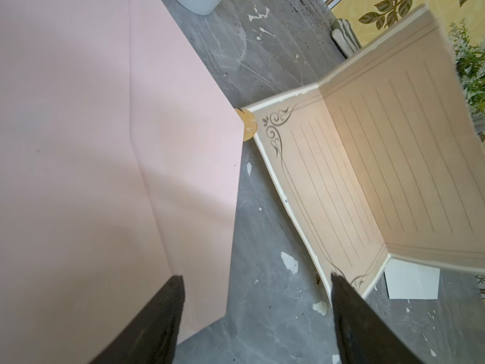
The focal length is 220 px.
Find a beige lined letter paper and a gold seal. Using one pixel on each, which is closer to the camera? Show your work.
Beige lined letter paper: at (377, 166), depth ~ 23.6 cm
Gold seal: at (247, 126), depth ~ 15.8 cm
Compare the depths: 15.8 < 23.6
Closer to the camera: gold seal
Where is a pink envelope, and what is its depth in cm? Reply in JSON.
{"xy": [77, 129], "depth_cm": 11.5}
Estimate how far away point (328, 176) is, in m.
0.23
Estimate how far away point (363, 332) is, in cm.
6.4
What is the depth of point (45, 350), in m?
0.09
